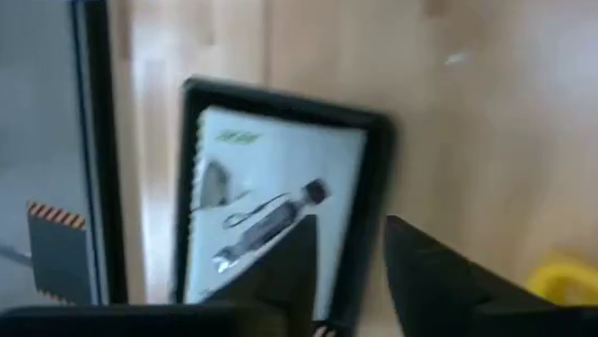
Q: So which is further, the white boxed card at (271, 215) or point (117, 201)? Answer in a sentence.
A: Given the white boxed card at (271, 215) and point (117, 201), the farther one from the lens is point (117, 201).
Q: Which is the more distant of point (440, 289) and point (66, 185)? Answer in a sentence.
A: Measured from the camera, the farther of point (440, 289) and point (66, 185) is point (66, 185).
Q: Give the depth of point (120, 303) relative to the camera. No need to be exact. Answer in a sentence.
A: The photo places point (120, 303) at a depth of 38 cm.
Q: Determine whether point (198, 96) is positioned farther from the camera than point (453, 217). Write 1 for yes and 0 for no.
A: 1
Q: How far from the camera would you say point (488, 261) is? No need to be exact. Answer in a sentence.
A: The range from the camera to point (488, 261) is 22 cm.
